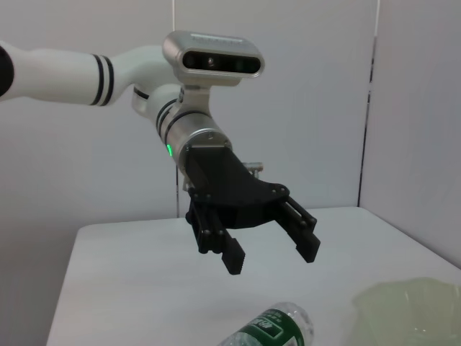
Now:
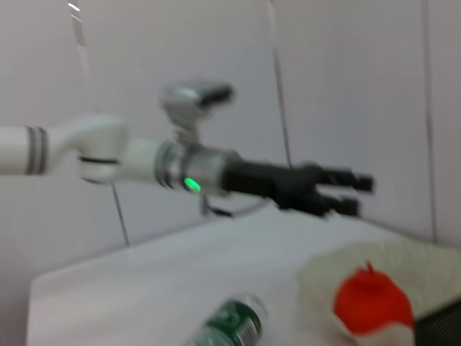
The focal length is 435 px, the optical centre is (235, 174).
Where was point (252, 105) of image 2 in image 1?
[337, 97]
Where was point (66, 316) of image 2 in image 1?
[103, 271]
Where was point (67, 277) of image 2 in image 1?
[112, 230]
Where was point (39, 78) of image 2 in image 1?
[126, 26]
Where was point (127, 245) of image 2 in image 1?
[177, 215]
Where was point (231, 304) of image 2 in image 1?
[275, 310]
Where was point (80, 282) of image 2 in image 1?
[123, 240]
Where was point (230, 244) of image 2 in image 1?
[280, 239]
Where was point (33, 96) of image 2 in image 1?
[117, 43]
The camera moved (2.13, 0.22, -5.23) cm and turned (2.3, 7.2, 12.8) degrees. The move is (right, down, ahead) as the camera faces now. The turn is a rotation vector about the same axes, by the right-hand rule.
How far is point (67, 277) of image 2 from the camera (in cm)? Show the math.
Match in image 1: (112, 230)
Lens distortion: small
With the camera's turn undone = (112, 230) rotated by (-2.3, -7.2, -12.8) degrees = (68, 284)
Disparity in y = 284 - 277 = 7 px, too small to triangulate
Depth ≈ 81.5 cm
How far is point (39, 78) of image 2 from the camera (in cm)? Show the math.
Match in image 1: (126, 26)
Lens distortion: small
With the camera's turn undone = (126, 26) rotated by (-2.3, -7.2, -12.8) degrees = (38, 74)
Disparity in y = 74 - 78 = -4 px, too small to triangulate
Depth ≈ 80.9 cm
